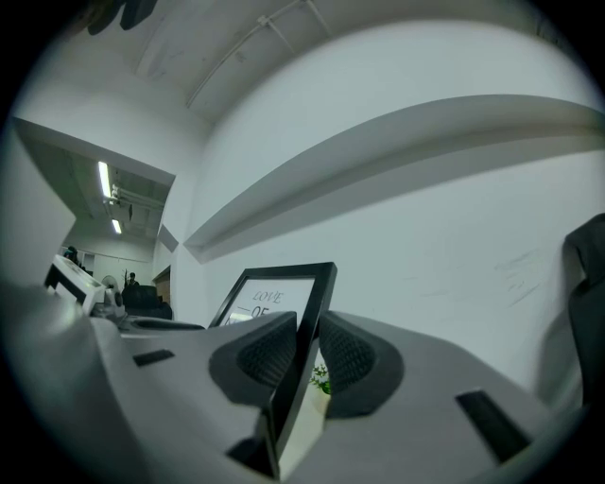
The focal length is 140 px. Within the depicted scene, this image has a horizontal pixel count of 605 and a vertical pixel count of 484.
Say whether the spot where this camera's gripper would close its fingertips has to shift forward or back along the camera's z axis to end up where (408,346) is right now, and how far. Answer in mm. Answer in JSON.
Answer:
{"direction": "back", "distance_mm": 56}

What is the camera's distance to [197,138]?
1.16m

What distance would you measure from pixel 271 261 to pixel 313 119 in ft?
1.74

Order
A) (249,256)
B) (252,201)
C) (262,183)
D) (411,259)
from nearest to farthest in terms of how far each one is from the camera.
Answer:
(411,259) < (262,183) < (252,201) < (249,256)

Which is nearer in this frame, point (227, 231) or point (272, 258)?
point (272, 258)

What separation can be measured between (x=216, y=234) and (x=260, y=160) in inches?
24.12

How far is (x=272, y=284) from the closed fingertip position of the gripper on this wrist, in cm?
5.3

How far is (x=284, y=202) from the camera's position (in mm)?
588

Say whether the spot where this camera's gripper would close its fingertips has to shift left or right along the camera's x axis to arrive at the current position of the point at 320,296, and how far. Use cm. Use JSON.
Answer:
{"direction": "right", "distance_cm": 2.0}

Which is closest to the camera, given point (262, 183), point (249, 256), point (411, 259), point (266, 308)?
point (266, 308)

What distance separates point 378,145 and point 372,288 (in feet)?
1.34

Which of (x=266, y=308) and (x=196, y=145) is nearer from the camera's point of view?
(x=266, y=308)

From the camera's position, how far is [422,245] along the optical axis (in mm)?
312

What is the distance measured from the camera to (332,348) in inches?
3.32

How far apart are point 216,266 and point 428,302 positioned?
3.451 feet

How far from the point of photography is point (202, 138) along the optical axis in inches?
48.26

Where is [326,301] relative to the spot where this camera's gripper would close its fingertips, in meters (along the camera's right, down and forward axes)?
(0.025, 0.000, 0.013)

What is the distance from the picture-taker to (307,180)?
476mm

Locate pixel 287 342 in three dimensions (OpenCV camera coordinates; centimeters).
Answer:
(-1.4, 7.5, 9.1)

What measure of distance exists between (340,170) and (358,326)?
0.47 m

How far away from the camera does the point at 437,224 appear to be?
0.30 metres

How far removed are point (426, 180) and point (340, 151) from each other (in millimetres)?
264

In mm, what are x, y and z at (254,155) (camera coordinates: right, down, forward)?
(-210, -345, 507)

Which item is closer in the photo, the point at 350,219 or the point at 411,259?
the point at 411,259

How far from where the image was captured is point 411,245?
1.071 ft

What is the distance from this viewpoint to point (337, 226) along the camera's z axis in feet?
1.47

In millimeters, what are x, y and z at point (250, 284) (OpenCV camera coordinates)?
(-69, 54, 167)
